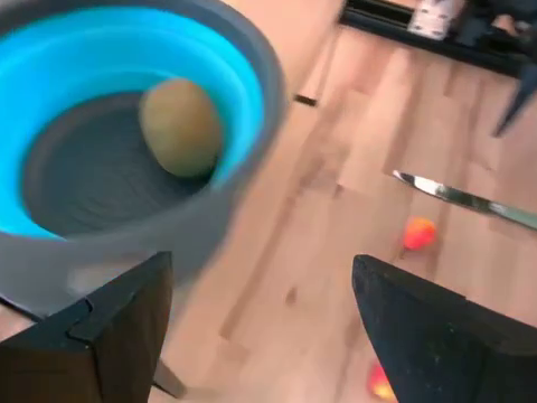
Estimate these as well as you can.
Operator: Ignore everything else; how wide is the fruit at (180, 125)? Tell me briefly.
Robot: The fruit at (180, 125) is approximately 1.9 in in width.
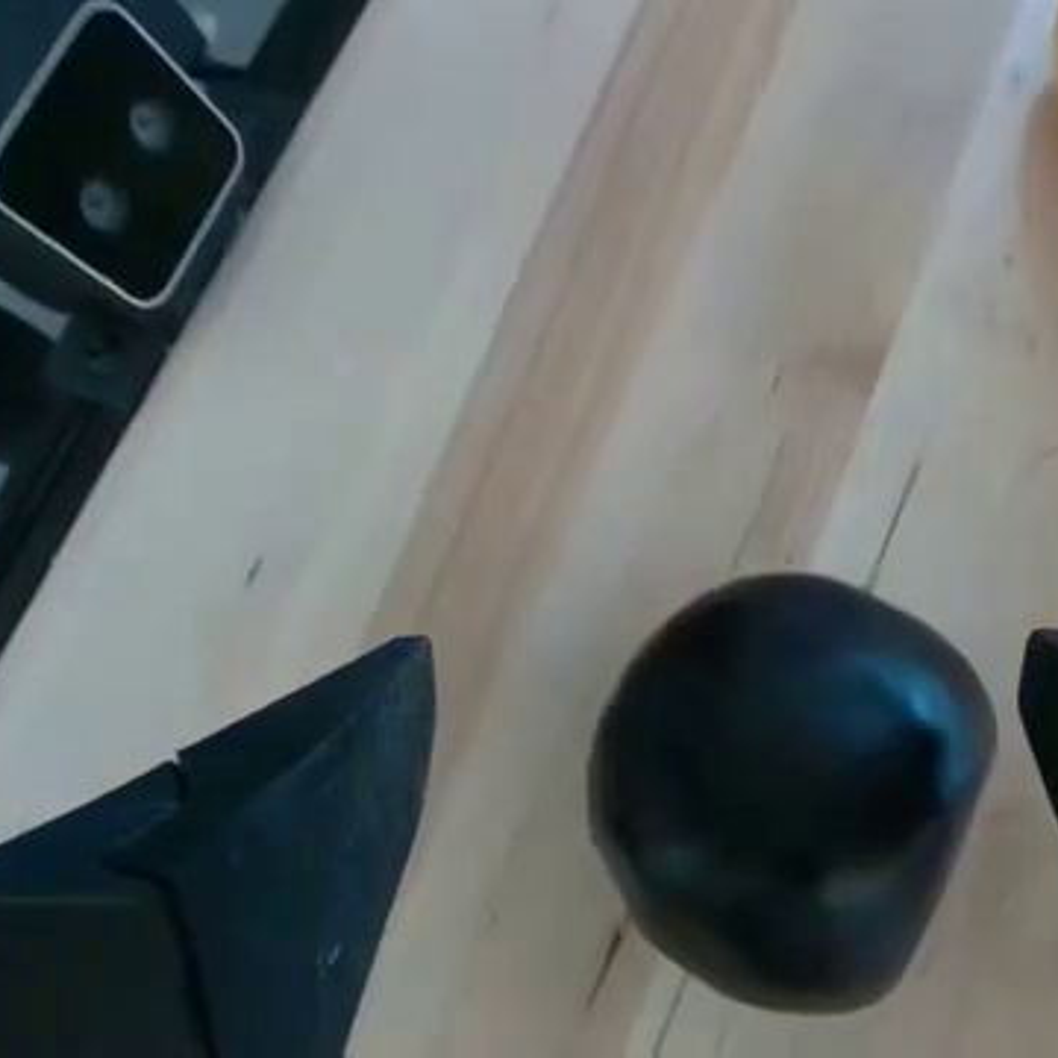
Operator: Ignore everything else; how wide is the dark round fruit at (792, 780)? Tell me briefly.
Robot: The dark round fruit at (792, 780) is approximately 1.8 in in width.
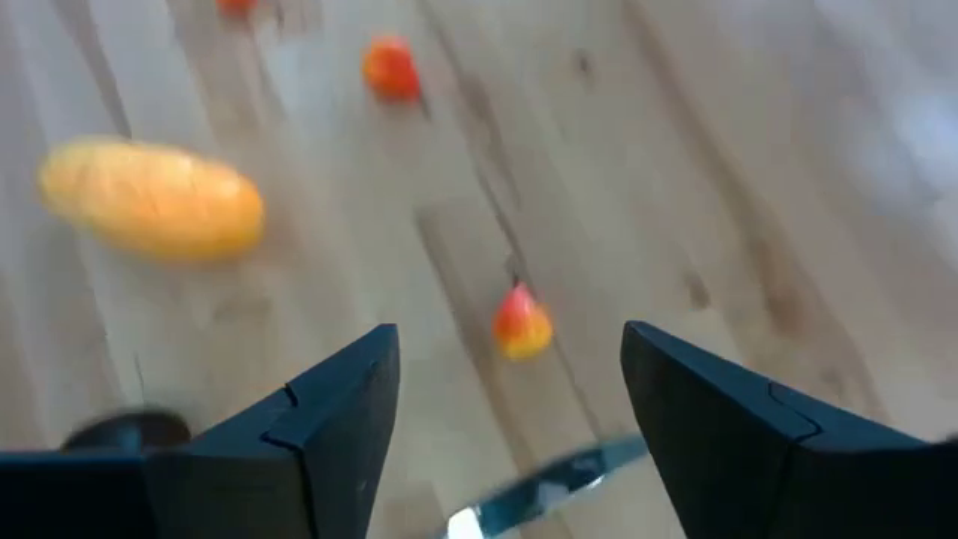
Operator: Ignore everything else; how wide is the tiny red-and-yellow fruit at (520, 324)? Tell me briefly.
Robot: The tiny red-and-yellow fruit at (520, 324) is approximately 1.1 in in width.
